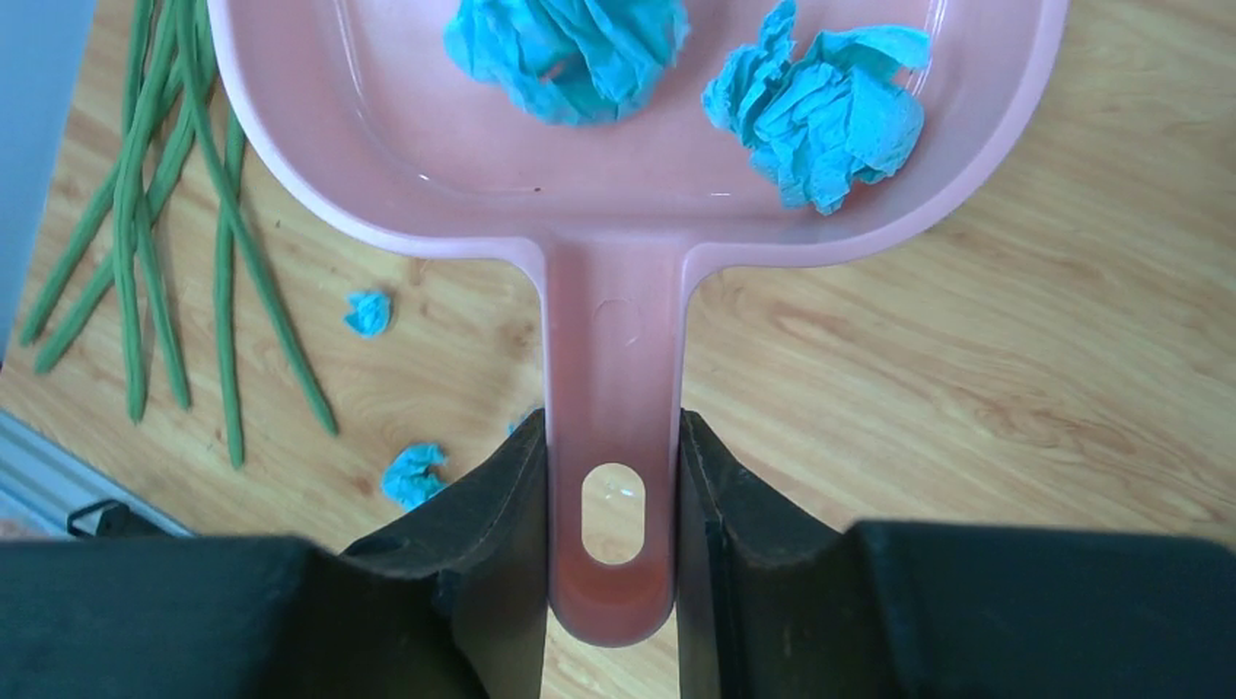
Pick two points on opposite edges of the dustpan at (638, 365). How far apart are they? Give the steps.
Actual span ≈ 10.6 cm
Opposite edges: (638, 114), (638, 638)
Span in pixels = 638 − 114 = 524 px
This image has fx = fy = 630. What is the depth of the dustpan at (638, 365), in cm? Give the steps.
Depth = focal length × actual span ÷ span in pixels = 630 × 10.6 ÷ 524 = 12.7 cm
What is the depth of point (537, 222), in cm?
11.8
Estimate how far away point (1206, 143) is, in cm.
32.1
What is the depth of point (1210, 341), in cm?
33.0
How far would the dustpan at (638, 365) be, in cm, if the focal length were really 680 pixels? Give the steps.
Depth = focal length × actual span ÷ span in pixels = 680 × 10.6 ÷ 524 = 13.8 cm
